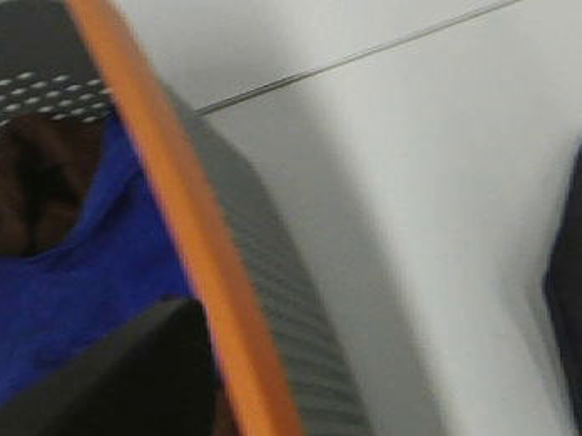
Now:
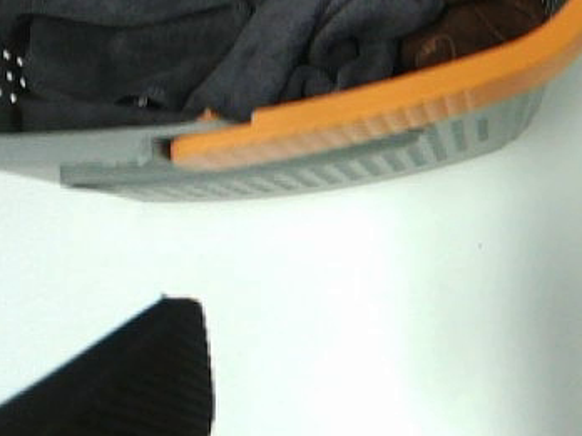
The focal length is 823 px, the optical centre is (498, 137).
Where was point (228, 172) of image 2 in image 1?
out of view
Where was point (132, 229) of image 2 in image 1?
out of view
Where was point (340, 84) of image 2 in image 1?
out of view
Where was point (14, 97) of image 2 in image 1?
out of view
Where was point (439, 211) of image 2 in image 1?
out of view
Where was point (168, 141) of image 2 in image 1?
out of view
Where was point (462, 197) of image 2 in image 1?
out of view
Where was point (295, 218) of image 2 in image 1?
out of view
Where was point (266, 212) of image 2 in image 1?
out of view
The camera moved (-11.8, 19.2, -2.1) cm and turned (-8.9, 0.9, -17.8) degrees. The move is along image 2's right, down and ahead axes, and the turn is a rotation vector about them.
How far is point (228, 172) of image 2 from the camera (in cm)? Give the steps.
Match in image 1: out of view, so can't triangulate
Estimated depth ≈ 30.6 cm
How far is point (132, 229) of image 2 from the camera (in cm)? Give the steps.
Match in image 1: out of view, so can't triangulate
Estimated depth ≈ 42.1 cm
